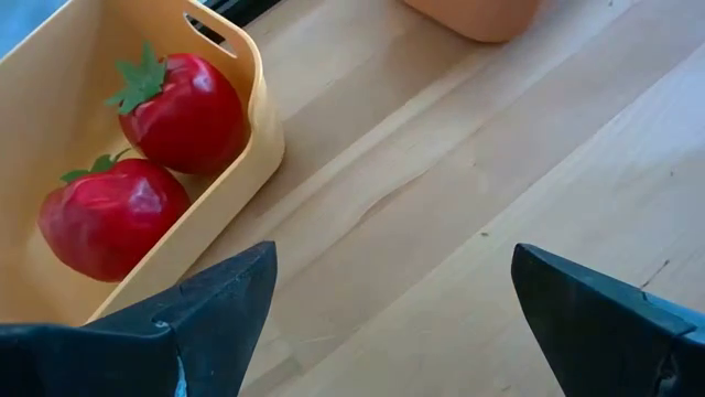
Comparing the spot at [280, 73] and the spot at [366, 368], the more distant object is the spot at [280, 73].
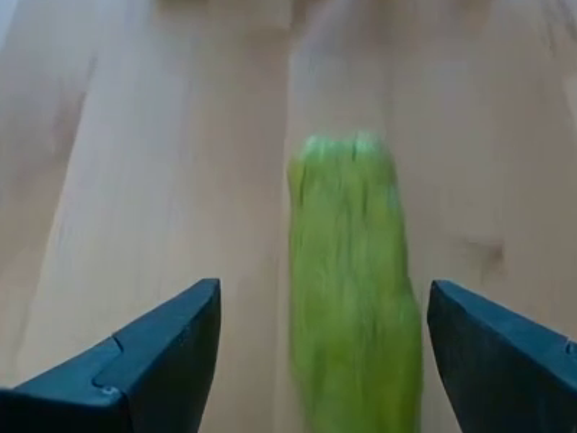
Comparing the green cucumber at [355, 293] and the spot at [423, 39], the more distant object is the spot at [423, 39].
